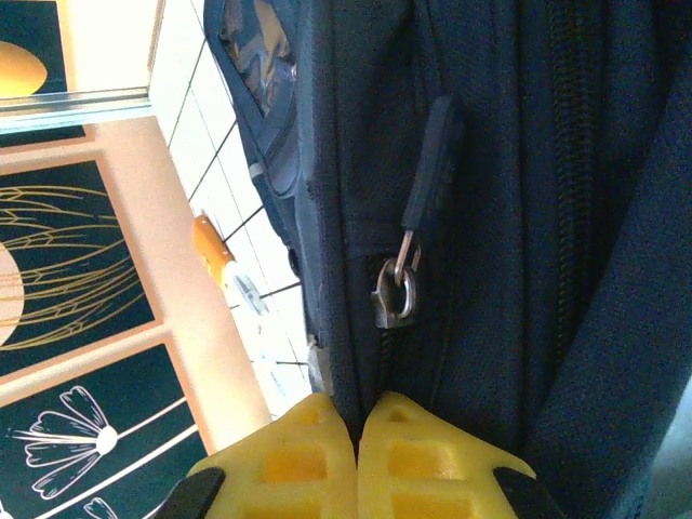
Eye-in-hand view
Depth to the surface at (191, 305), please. 78.3 cm
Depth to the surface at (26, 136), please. 71.2 cm
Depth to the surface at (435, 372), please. 9.6 cm
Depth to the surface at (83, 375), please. 69.1 cm
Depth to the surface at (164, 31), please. 58.0 cm
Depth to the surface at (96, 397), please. 69.4 cm
